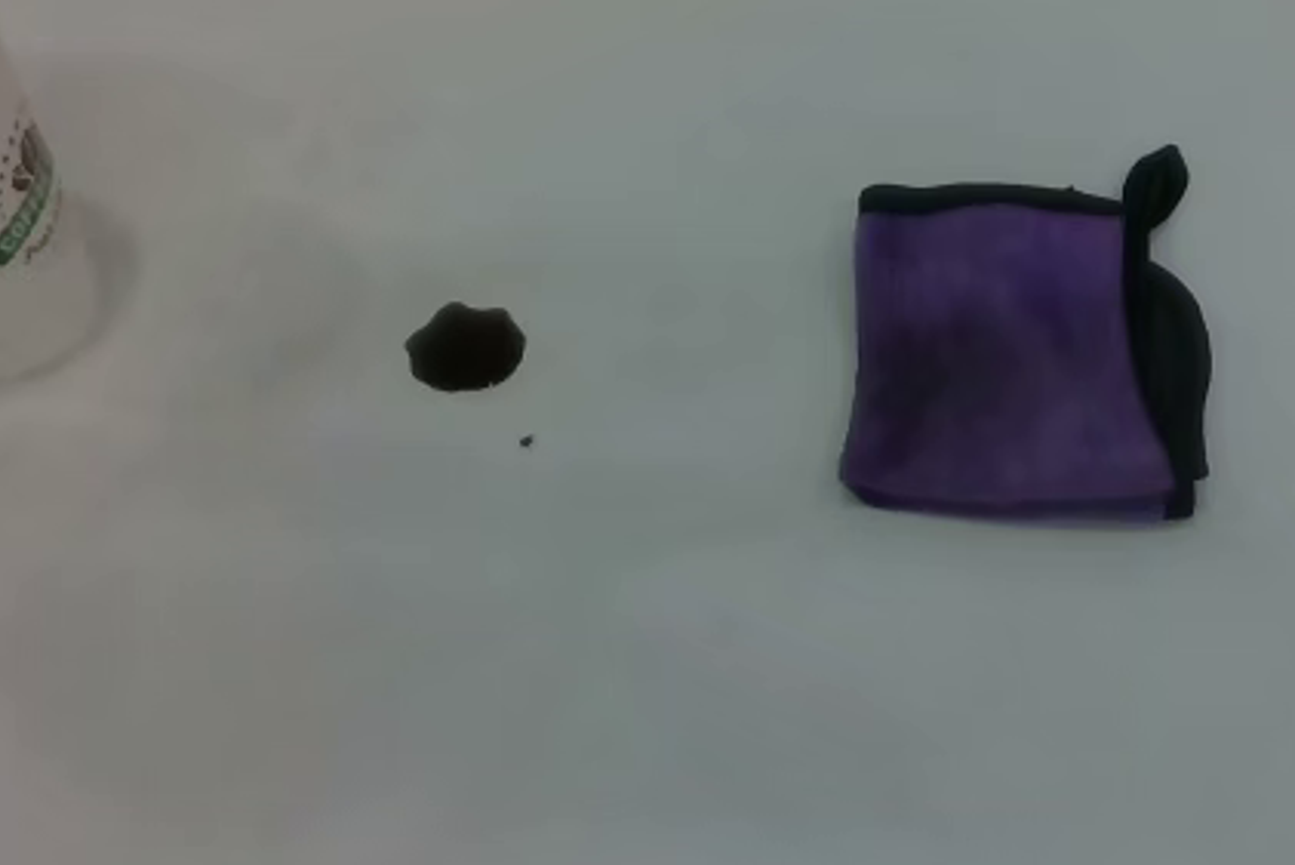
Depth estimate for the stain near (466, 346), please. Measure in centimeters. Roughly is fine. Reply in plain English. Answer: The distance from the camera to the stain near (466, 346) comes out to 61 centimetres.
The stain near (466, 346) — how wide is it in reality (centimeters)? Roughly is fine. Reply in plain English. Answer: From the image, the width of the stain near (466, 346) is estimated at 4 centimetres.
